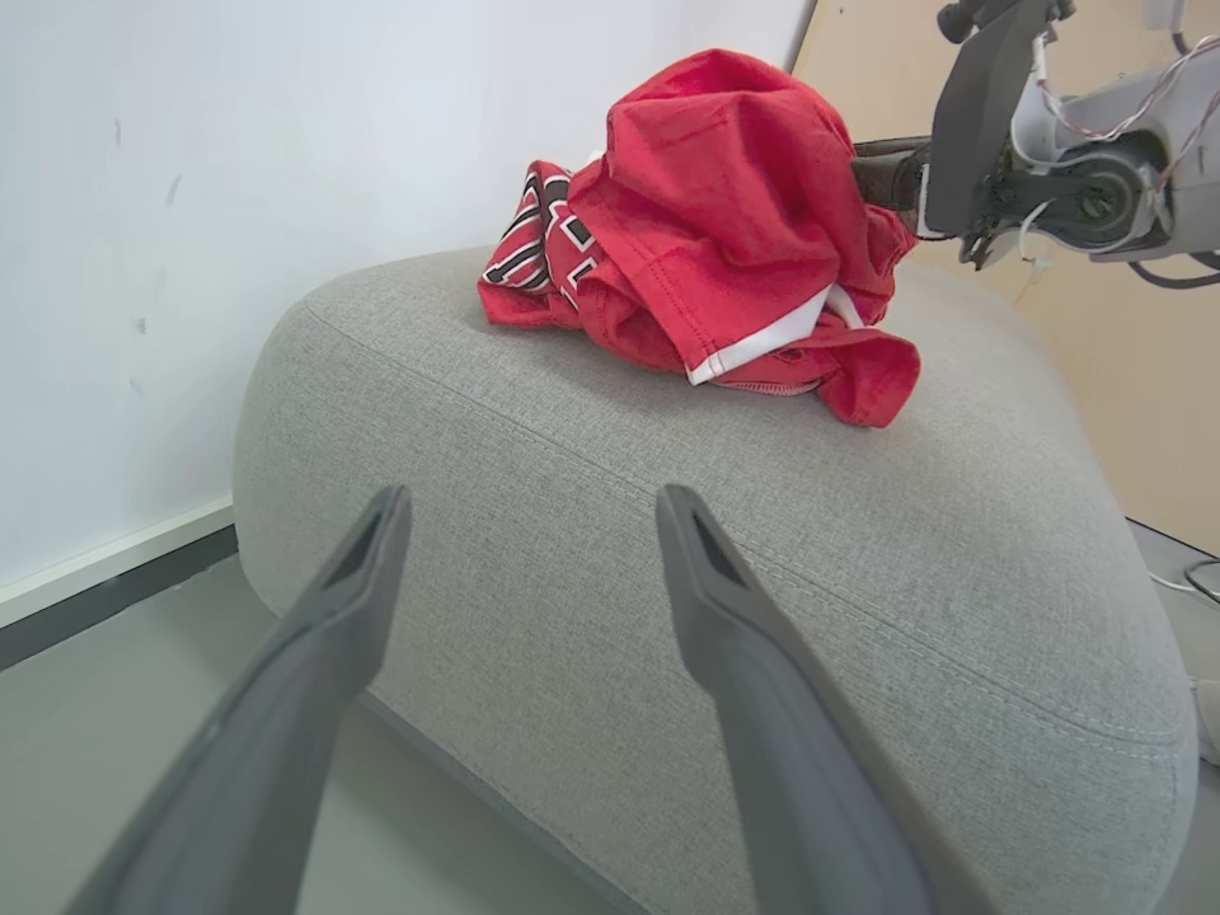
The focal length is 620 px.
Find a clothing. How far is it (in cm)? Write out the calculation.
Pixel: (732, 240)
Endpoints: (685, 375), (776, 69)
Size in the image = √((776 − 685)² + (375 − 69)²) = 319 px
Actual size ≈ 16.4 cm
Depth = focal length × actual size ÷ size in the image = 620 × 16.4 ÷ 319 = 31.9 cm
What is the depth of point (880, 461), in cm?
30.8
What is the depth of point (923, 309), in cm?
58.5
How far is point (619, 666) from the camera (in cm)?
29.1
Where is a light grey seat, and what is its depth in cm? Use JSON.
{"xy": [883, 543], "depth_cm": 27.2}
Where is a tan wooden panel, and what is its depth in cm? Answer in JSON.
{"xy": [1214, 380], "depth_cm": 107.1}
